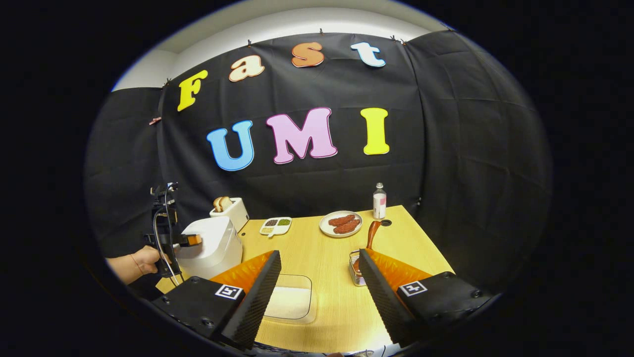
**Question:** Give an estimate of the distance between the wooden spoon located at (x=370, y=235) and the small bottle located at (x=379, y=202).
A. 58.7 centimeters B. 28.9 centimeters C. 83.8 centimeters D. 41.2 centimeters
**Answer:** B.

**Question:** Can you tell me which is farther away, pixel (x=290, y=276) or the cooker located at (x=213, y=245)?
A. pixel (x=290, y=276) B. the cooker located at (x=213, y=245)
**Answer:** A.

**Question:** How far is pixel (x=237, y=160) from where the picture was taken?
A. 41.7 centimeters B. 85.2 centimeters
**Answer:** B.

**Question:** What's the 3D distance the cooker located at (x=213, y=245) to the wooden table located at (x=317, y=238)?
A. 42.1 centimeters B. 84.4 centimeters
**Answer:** A.

